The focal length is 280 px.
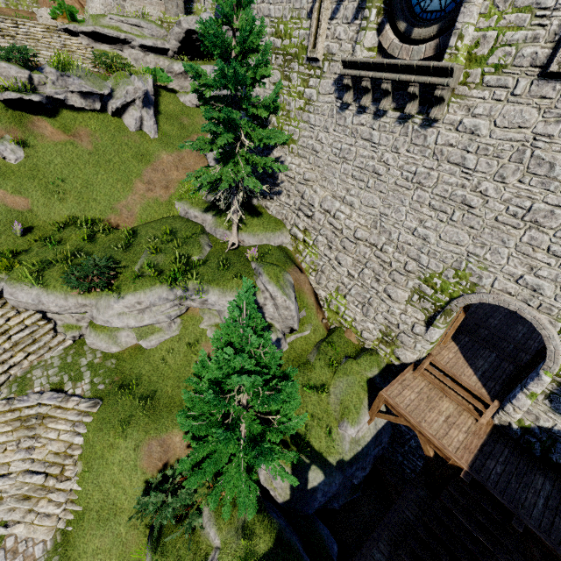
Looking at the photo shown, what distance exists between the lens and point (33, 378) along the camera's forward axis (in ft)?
35.7

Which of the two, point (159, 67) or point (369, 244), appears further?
point (159, 67)

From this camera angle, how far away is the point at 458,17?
763 cm

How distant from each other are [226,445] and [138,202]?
14.3m

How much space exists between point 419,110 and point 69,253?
1535 cm

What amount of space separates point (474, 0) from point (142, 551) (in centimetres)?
1782

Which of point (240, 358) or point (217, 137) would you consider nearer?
point (240, 358)

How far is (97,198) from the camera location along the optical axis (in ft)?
50.0

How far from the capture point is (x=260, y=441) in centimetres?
755

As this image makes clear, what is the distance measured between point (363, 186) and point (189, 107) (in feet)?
55.7

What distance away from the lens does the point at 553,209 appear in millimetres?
7414

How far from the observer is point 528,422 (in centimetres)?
938

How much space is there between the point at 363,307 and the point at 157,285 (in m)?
8.95

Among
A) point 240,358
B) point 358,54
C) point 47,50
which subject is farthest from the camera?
point 47,50

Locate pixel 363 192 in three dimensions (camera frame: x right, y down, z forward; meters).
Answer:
(3.46, -3.68, 11.73)

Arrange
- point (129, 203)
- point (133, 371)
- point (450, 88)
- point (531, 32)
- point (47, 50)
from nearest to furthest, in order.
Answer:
point (531, 32), point (450, 88), point (133, 371), point (129, 203), point (47, 50)

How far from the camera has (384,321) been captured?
12320mm

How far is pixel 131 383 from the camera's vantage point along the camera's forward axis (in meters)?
10.6

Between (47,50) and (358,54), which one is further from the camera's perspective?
(47,50)

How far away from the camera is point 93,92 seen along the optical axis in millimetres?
15594

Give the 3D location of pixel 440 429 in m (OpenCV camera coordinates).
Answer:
(5.51, 5.14, 9.66)

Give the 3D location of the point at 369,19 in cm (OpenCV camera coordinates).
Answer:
(296, -869, 934)

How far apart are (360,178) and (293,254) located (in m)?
5.01
